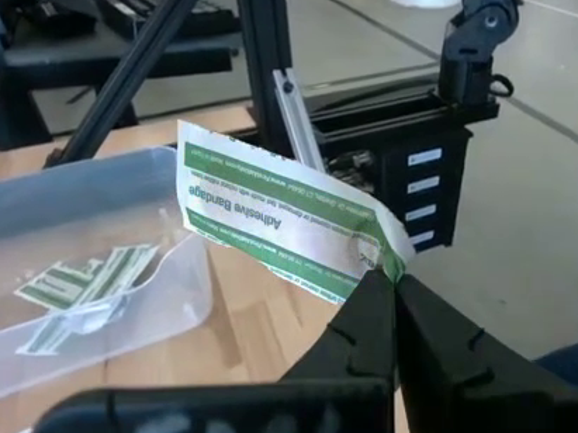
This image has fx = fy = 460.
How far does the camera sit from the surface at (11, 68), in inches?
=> 27.1
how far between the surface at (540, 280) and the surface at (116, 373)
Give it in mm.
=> 1365
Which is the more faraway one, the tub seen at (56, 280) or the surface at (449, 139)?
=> surface at (449, 139)
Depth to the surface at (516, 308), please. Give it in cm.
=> 126.4
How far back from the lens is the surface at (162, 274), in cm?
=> 29.4
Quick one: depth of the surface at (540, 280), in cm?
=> 133.4
